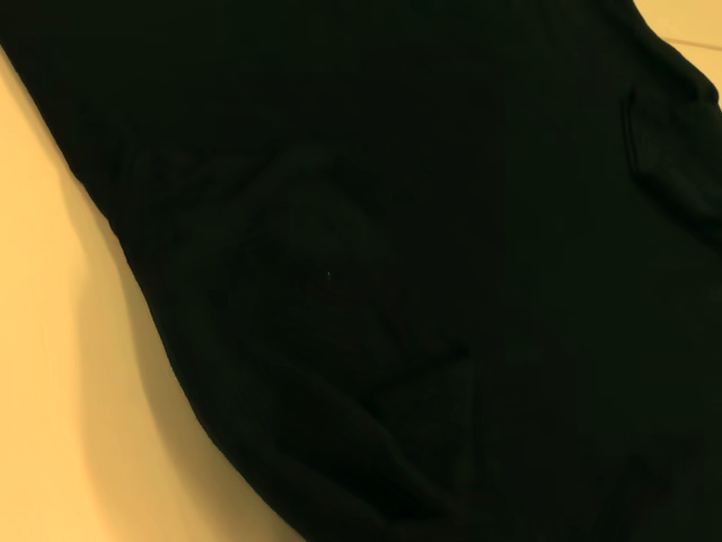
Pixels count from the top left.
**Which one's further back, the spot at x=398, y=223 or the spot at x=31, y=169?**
spot at x=398, y=223

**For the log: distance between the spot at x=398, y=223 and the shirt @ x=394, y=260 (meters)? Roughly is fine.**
0.02

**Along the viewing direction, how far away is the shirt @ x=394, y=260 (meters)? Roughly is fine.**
0.28

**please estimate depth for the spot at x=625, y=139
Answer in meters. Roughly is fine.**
0.44

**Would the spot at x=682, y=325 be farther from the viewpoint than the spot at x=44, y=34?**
yes

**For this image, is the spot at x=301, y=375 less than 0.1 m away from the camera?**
no

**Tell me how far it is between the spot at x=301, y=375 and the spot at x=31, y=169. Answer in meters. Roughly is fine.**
0.12

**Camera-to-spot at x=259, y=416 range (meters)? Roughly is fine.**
0.22

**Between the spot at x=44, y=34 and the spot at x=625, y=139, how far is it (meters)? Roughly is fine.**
0.34

